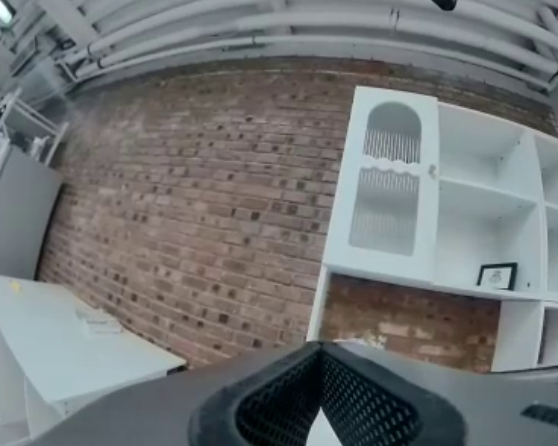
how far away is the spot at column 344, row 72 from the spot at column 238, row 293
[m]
1.33m.
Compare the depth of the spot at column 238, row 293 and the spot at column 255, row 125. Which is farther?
The spot at column 255, row 125.
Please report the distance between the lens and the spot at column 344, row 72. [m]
1.18m.
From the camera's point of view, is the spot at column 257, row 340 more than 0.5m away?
Yes.
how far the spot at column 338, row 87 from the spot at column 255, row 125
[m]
0.51m.
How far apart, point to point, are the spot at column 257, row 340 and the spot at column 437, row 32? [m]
1.71m.
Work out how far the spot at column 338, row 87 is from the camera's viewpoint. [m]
1.15m.
